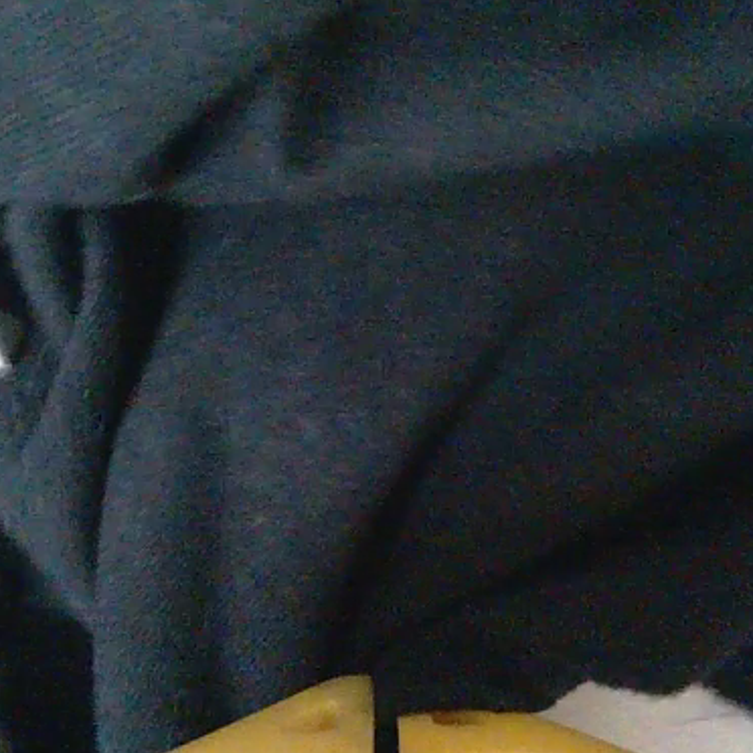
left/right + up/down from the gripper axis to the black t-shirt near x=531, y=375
1.6 centimetres to the right; 3.8 centimetres up

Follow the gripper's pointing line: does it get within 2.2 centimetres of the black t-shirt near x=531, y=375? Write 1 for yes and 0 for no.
0

